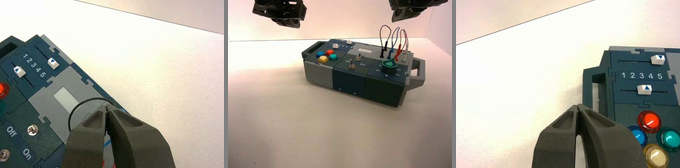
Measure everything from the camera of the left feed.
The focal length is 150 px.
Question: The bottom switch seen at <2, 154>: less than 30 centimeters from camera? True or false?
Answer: True

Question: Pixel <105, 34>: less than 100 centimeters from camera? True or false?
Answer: True

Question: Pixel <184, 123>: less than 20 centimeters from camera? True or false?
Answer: False

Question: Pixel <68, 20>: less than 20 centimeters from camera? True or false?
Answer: False

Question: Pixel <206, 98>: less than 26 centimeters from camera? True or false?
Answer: False

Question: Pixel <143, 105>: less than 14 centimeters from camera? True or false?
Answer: False

